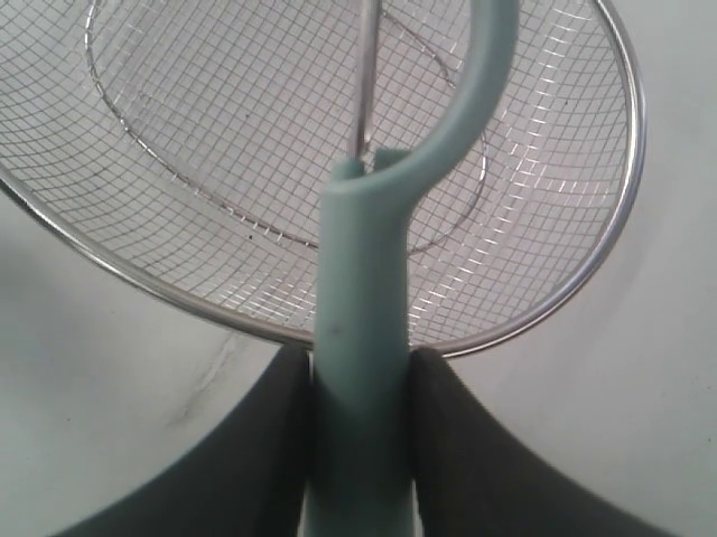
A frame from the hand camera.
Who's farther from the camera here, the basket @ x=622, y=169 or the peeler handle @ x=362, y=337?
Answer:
The basket
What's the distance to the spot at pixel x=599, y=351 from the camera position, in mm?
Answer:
266 millimetres
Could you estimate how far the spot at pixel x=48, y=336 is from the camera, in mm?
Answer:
256 millimetres
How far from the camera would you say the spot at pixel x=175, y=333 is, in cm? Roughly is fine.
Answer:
26 centimetres
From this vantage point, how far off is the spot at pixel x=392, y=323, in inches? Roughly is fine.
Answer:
4 inches
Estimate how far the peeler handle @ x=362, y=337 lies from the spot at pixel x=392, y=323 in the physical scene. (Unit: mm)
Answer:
6 millimetres
